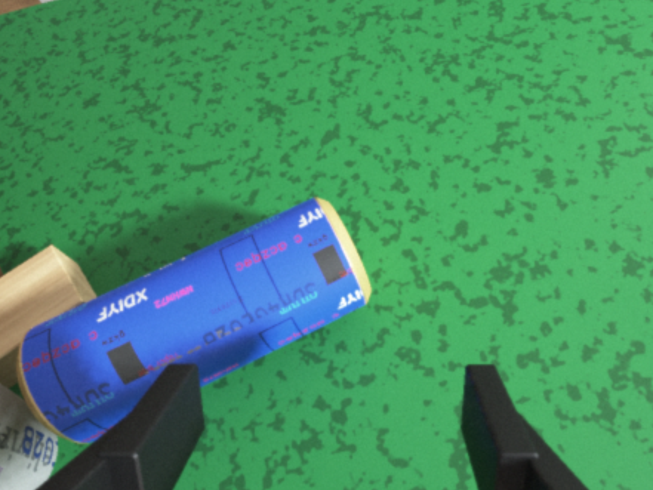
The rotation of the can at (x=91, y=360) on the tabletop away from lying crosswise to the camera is 24 deg.
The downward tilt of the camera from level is 57 deg.
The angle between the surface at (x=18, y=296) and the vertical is 90 deg.
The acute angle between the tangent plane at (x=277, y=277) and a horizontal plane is 29 deg.
